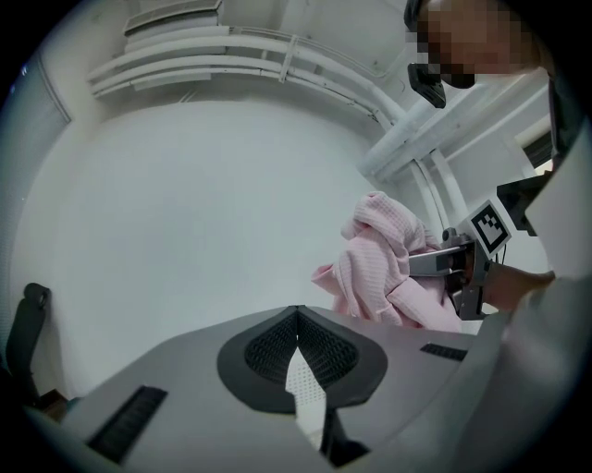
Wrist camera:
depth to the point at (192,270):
20.1in.
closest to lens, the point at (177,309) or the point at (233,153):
The point at (177,309).
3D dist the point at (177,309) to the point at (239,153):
34.8in.
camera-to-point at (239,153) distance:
29.5in.
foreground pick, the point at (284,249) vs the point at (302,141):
The point at (284,249).
